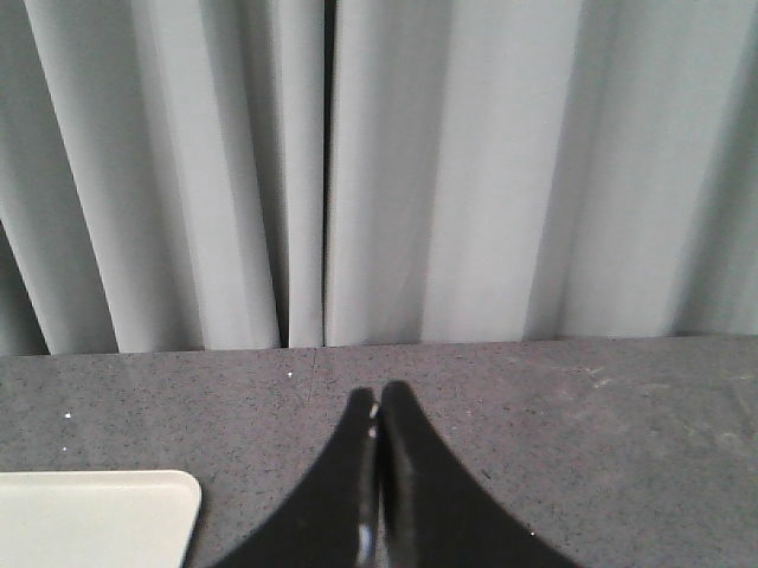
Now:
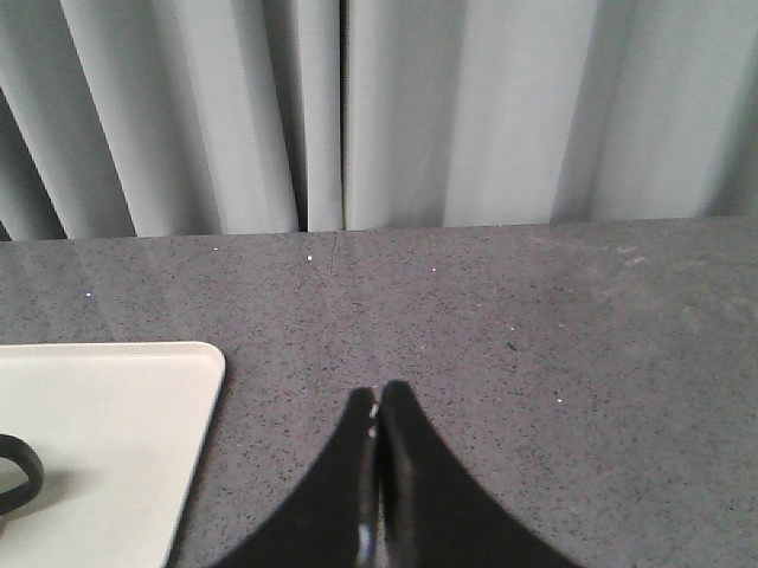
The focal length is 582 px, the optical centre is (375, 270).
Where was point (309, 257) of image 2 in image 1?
[289, 375]
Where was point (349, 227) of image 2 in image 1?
[329, 344]
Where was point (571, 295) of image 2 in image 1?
[542, 418]
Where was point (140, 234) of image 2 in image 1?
[122, 351]
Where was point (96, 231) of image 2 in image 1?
[79, 346]
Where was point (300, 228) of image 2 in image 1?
[281, 346]
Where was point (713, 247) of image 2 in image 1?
[675, 369]
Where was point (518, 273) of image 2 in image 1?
[491, 394]
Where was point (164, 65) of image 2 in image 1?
[156, 195]
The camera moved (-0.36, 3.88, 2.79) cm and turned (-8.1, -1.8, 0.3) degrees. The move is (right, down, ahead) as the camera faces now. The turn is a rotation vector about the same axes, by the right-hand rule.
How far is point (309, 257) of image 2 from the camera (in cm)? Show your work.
Same point in image 1: (289, 375)
Lens distortion: small
Corrected for the turn = (289, 375) rotated by (8.1, 1.8, -0.3) degrees = (309, 292)
Parallax in y = 292 − 257 = 35 px
Pixels from centre = 292 − 270 = 22 px
Depth = (focal length × move down − pixels from centre × move ahead) ÷ parallax = (582 × 3.88 − 22 × 2.79) ÷ 35 = (2258.16 − 61.38) ÷ 35 = 2196.78 ÷ 35 = 62.8 cm
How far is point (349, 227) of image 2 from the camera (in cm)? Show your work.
Same point in image 1: (329, 344)
Lens distortion: small
Corrected for the turn = (329, 344) rotated by (8.1, 1.8, -0.3) degrees = (348, 261)
Parallax in y = 261 − 227 = 34 px
Pixels from centre = 261 − 270 = -9 px
Depth = (focal length × move down − pixels from centre × move ahead) ÷ parallax = (582 × 3.88 − (-9) × 2.79) ÷ 34 = (2258.16 − (-25.11)) ÷ 34 = 2283.27 ÷ 34 = 67.2 cm
